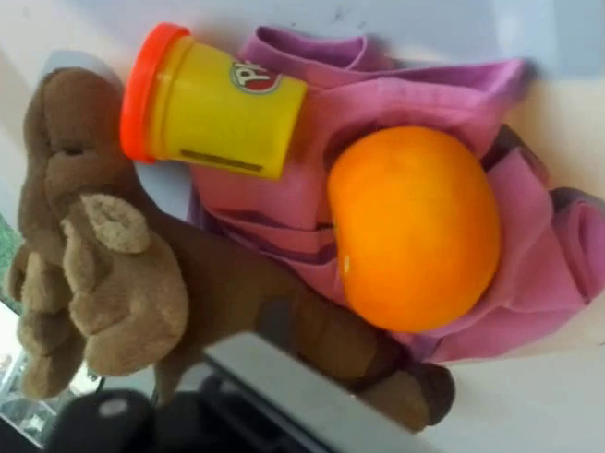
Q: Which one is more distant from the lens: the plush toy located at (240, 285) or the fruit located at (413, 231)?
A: plush toy
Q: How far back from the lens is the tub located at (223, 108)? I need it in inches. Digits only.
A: 9.2
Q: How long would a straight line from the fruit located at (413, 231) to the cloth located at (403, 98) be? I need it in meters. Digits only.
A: 0.053
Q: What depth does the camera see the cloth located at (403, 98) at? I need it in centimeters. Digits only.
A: 24.4
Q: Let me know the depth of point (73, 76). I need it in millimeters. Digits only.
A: 258
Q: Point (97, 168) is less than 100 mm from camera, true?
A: No.
